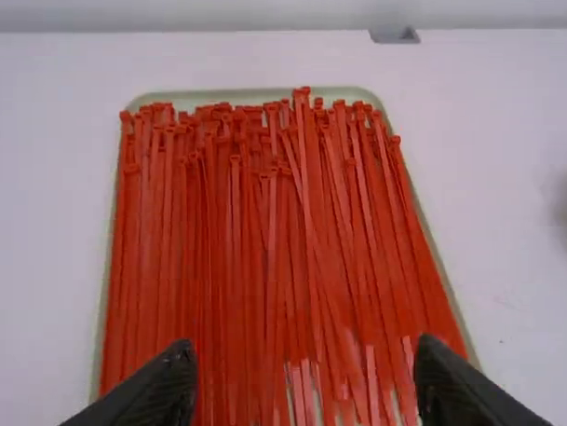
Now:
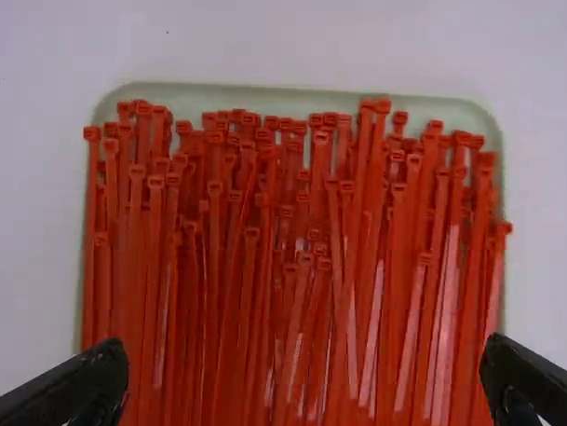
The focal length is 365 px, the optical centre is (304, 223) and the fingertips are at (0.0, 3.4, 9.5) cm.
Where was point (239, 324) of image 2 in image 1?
[233, 211]
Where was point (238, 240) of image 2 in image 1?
[227, 162]
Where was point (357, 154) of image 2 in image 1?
[295, 117]
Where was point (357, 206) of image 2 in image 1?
[302, 142]
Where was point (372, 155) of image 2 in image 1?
[305, 116]
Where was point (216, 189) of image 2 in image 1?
[209, 135]
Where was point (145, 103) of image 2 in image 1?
[158, 102]
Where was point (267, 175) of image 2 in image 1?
[241, 128]
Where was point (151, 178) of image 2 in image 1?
[167, 128]
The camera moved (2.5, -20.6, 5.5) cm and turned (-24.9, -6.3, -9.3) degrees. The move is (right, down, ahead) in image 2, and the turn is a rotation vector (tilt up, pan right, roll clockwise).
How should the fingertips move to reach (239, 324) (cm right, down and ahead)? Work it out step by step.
Match in image 1: (233, 211)
Lens distortion: small
With the camera's turn undone = (233, 211) rotated by (24.9, 6.3, 9.3) degrees = (285, 31)
Parallax in y = 31 - 324 = -293 px
Pixels from centre = 31 - 223 = -192 px
Depth = (focal length * move down - pixels from centre * move ahead) / parallax = (365 * (-20.6) - (-192) * 5.5) / (-293) = (-7519 - (-1056)) / (-293) = -6463 / (-293) = 22.1 cm
Right of the camera = (x - centre x) * depth / focal length = (239 - 304) * 22.1 / 365 = -3.9 cm
Down from the camera = (y - centre y) * depth / focal length = (324 - 223) * 22.1 / 365 = 6.1 cm
Offset = (right, down, depth) - fingertips = (-3.9, 6.1, 22.1) - (0.0, 3.4, 9.5) = (-3.9, 2.7, 12.6) cm
Between the fingers? no
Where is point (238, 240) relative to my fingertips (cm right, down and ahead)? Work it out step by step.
Match in image 1: (227, 162)
Lens distortion: small
With the camera's turn undone = (227, 162) rotated by (24.9, 6.3, 9.3) degrees = (285, -35)
Parallax in y = -35 - 240 = -275 px
Pixels from centre = -35 - 223 = -258 px
Depth = (focal length * move down - pixels from centre * move ahead) / parallax = (365 * (-20.6) - (-258) * 5.5) / (-275) = (-7519 - (-1419)) / (-275) = -6100 / (-275) = 22.2 cm
Right of the camera = (x - centre x) * depth / focal length = (238 - 304) * 22.2 / 365 = -4.0 cm
Down from the camera = (y - centre y) * depth / focal length = (240 - 223) * 22.2 / 365 = 1.0 cm
Offset = (right, down, depth) - fingertips = (-4.0, 1.0, 22.2) - (0.0, 3.4, 9.5) = (-4.0, -2.4, 12.7) cm
Between the fingers? no
